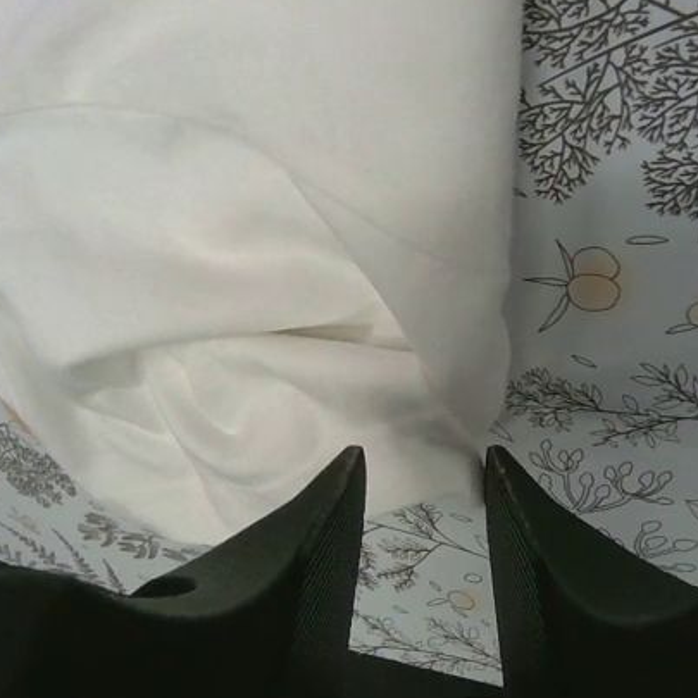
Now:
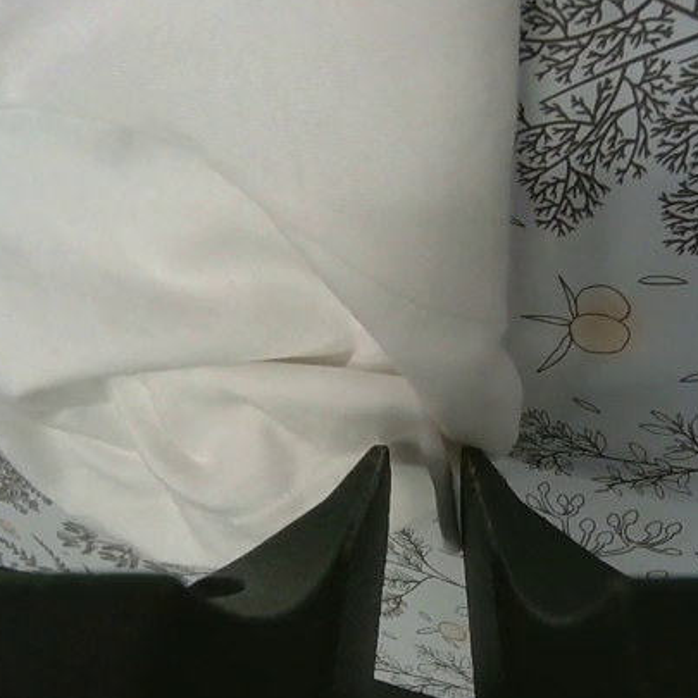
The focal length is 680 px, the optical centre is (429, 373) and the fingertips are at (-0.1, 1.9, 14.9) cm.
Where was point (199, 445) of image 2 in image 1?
[231, 413]
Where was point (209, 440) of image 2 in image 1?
[241, 408]
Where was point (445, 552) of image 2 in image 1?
[456, 517]
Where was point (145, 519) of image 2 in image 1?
[169, 501]
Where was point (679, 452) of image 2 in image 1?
[667, 401]
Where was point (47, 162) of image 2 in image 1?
[94, 154]
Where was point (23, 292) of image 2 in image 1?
[67, 272]
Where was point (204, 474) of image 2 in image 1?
[234, 443]
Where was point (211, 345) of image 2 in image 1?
[242, 318]
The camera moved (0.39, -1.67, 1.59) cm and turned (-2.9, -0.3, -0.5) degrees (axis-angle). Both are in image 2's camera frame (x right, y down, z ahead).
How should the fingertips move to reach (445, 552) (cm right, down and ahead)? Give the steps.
Same point in image 1: (456, 517)
Lens distortion: small
With the camera's turn undone = (456, 517) rotated by (2.9, 0.3, 0.5) degrees = (458, 482)
Shift in y = 482 − 552 = -70 px
Pixels from centre = 482 − 373 = 109 px
Depth = (focal length × move down − pixels from centre × move ahead) ÷ shift = (680 × (-1.67) − 109 × 1.59) ÷ (-70) = (-1135.6 − 173.31) ÷ (-70) = -1308.91 ÷ (-70) = 18.7 cm
Right of the camera = (x − centre x) × depth ÷ focal length = (445 − 429) × 18.7 ÷ 680 = 0.4 cm
Down from the camera = (y − centre y) × depth ÷ focal length = (552 − 373) × 18.7 ÷ 680 = 4.9 cm
Offset = (right, down, depth) − fingertips = (0.4, 4.9, 18.7) − (-0.1, 1.9, 14.9) = (0.5, 3.0, 3.8) cm
Between the fingers? no
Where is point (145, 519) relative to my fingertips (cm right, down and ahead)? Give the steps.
Same point in image 1: (169, 501)
Lens distortion: small
With the camera's turn undone = (169, 501) rotated by (2.9, 0.3, 0.5) degrees = (174, 463)
Shift in y = 463 − 519 = -56 px
Pixels from centre = 463 − 373 = 90 px
Depth = (focal length × move down − pixels from centre × move ahead) ÷ shift = (680 × (-1.67) − 90 × 1.59) ÷ (-56) = (-1135.6 − 143.1) ÷ (-56) = -1278.7 ÷ (-56) = 22.8 cm
Right of the camera ≈ -9.7 cm
Down from the camera ≈ 5.0 cm
Offset = (right, down, depth) − fingertips = (-9.7, 5.0, 22.8) − (-0.1, 1.9, 14.9) = (-9.6, 3.1, 7.9) cm
Between the fingers? no
